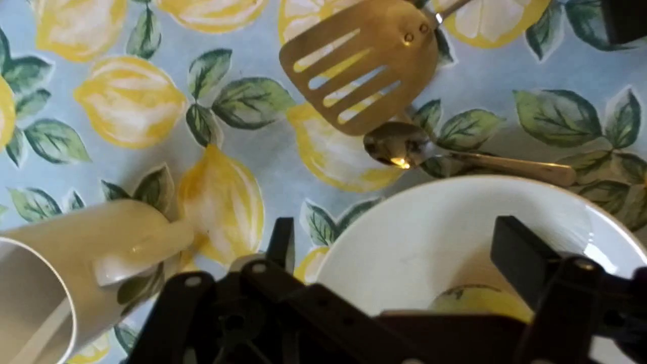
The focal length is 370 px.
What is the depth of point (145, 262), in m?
0.205
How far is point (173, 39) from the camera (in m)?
0.252
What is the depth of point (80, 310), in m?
0.184
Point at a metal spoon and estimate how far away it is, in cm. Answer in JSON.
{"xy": [404, 143], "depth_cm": 22.1}
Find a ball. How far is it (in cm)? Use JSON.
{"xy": [483, 299], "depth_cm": 20.4}
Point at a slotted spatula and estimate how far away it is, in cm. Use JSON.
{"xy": [364, 66], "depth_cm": 21.6}
